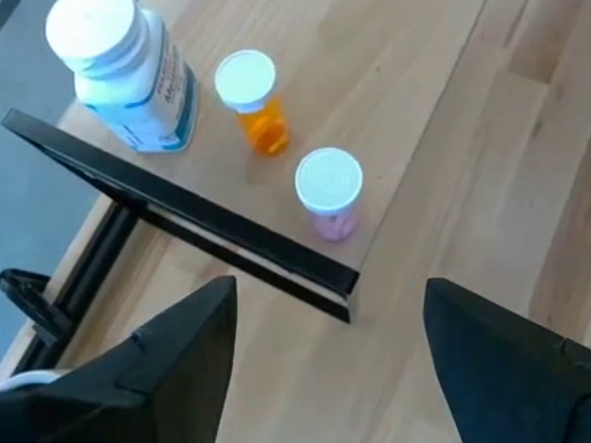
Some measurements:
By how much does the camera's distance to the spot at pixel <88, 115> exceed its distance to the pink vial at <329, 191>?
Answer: 8.4 cm
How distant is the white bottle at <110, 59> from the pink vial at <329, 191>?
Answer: 10.5 cm
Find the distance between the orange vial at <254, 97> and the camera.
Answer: 19.7 cm
